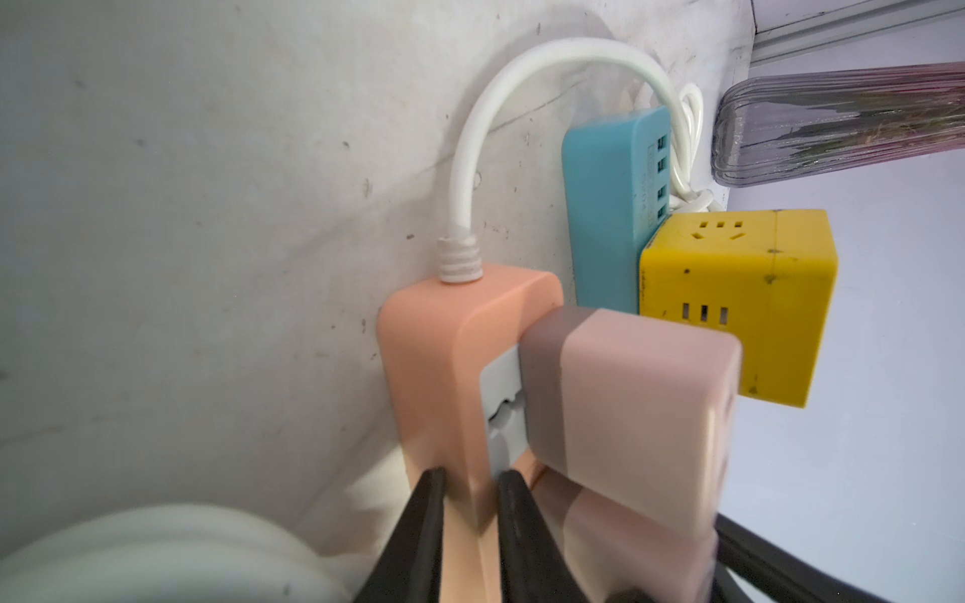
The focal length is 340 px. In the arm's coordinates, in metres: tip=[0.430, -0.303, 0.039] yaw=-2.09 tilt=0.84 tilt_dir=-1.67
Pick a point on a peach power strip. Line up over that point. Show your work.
Peach power strip: pixel (433, 354)
Spot straight below the gripper: (475, 488)
Offset right in the image ≈ -0.013 m
Offset up in the image ≈ 0.040 m
Image right, in the arm's axes = (cos(yaw), sin(yaw)) = (cos(-2.09), sin(-2.09)) = (-0.496, -0.868)
Image up, in the arm's axes = (-sin(yaw), cos(yaw)) = (0.868, -0.496)
Move = offset right · image right + offset up · image up = -0.013 · (-0.496, -0.868) + 0.040 · (0.868, -0.496) = (0.041, -0.009) m
Goal = tip + move = (0.430, -0.303) + (0.041, -0.009) = (0.471, -0.312) m
Distance to move = √(0.041² + (-0.009)²) = 0.042 m
Lined up before moving (within 0.02 m)? 0.042 ≥ 0.02, so no
